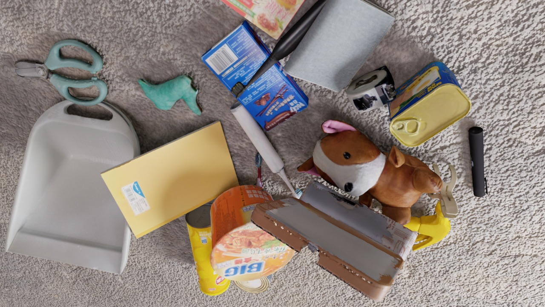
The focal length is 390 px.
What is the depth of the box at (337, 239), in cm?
54.7
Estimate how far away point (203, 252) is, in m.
0.786
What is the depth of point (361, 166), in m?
0.548
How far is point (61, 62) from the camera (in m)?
0.651
